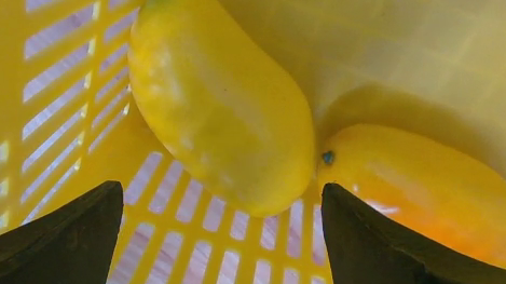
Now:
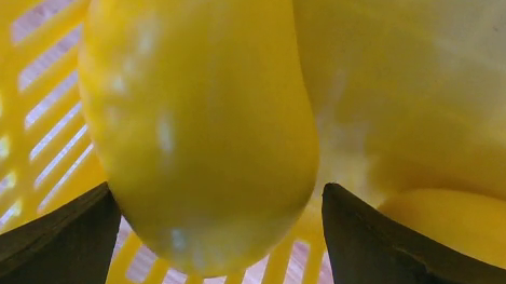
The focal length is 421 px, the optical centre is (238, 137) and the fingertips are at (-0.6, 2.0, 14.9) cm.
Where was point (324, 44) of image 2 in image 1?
[283, 32]
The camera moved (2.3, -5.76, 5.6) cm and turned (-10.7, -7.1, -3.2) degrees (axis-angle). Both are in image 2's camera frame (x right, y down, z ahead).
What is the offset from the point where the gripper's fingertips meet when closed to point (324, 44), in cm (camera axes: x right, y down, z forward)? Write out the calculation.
In image 1: (283, 32)
Lens distortion: small
With the camera's turn undone = (283, 32) rotated by (10.7, 7.1, 3.2) degrees = (351, -56)
Shift in y = -56 - 44 = -100 px
Pixels from centre = -56 - 137 = -193 px
Depth = (focal length * move down - pixels from centre * move ahead) / shift = (421 * (-5.76) - (-193) * 5.6) / (-100) = (-2424.96 - (-1080.8)) / (-100) = -1344.16 / (-100) = 13.4 cm
Right of the camera = (x - centre x) * depth / focal length = (324 - 238) * 13.4 / 421 = 2.7 cm
Down from the camera = (y - centre y) * depth / focal length = (44 - 137) * 13.4 / 421 = -3.0 cm
Offset = (right, down, depth) - fingertips = (2.7, -3.0, 13.4) - (-0.6, 2.0, 14.9) = (3.3, -5.0, -1.5) cm
Would closing now pinch that exact spot? no
